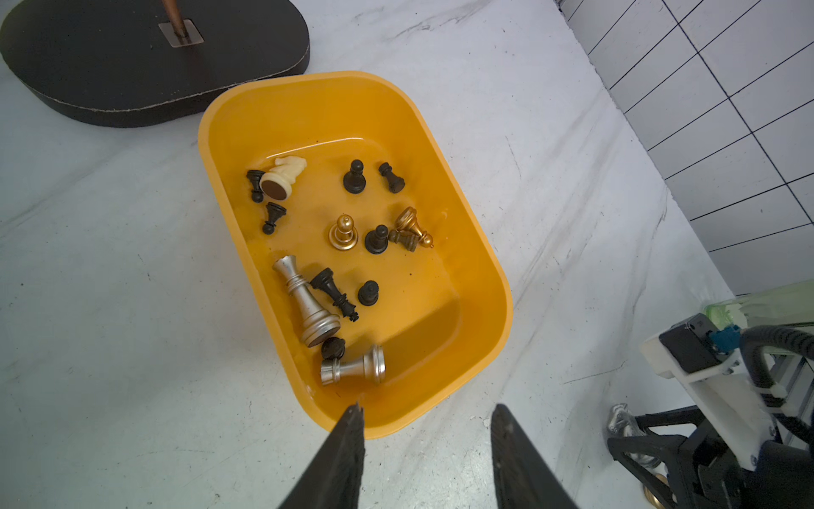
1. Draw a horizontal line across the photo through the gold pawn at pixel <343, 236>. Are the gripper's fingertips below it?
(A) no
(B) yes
B
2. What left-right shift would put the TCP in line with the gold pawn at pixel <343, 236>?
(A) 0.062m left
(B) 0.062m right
A
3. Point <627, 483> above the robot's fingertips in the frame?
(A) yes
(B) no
B
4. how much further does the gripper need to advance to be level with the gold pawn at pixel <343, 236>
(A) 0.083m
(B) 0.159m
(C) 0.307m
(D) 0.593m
B
